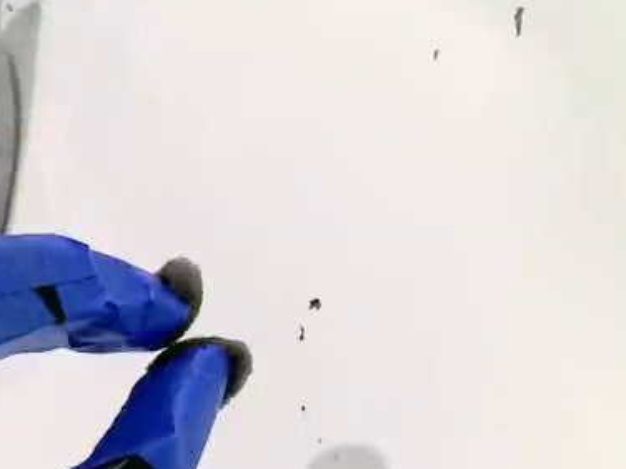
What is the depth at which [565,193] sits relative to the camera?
0.160 metres

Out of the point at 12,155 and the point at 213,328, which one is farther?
the point at 12,155

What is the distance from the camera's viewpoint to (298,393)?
180 mm

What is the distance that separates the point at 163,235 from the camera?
24.0 cm

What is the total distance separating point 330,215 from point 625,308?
79 millimetres

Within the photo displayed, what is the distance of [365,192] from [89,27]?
20.0cm

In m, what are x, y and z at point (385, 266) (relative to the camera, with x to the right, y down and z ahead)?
(0.017, 0.008, 0.180)

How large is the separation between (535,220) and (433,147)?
0.035 m

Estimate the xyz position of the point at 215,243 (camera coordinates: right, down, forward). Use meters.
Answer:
(-0.029, 0.003, 0.222)

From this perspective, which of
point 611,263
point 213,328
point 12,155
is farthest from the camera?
point 12,155

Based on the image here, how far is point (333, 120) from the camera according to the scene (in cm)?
21.1

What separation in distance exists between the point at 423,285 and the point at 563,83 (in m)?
0.053

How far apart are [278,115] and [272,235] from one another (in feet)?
0.134

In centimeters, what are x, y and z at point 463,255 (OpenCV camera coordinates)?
(3.3, 0.5, 16.9)

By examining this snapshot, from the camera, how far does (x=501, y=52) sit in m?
0.185

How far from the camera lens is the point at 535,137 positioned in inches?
6.68

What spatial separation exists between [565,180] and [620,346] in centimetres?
3.8

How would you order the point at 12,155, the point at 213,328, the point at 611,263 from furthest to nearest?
the point at 12,155
the point at 213,328
the point at 611,263

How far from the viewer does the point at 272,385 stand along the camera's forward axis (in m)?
0.186

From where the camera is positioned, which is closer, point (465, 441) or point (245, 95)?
point (465, 441)

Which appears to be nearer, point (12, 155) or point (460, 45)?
point (460, 45)

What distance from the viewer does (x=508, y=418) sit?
5.82 inches

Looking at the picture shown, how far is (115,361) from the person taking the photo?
0.737 feet
